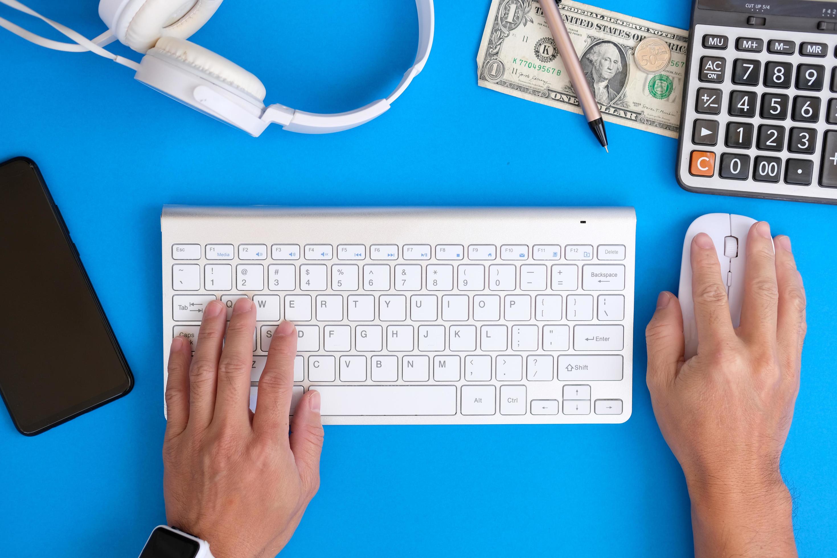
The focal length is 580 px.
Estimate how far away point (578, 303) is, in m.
0.354
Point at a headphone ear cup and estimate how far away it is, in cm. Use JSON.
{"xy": [209, 66], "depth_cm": 31.7}
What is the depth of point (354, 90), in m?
0.371
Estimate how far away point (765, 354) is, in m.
0.350
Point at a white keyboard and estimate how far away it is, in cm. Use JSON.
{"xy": [423, 306], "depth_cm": 35.4}
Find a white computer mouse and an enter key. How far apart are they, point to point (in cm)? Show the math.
White computer mouse: pixel (727, 258), depth ≈ 36.3 cm
Enter key: pixel (598, 337), depth ≈ 35.6 cm
Offset in the image plane ≈ 9.6 cm
Depth offset = 36.3 - 35.6 = 0.7 cm
Straight-line distance = √(offset in the image plane² + depth offset²) = √(9.6² + 0.7²) = 9.6 cm
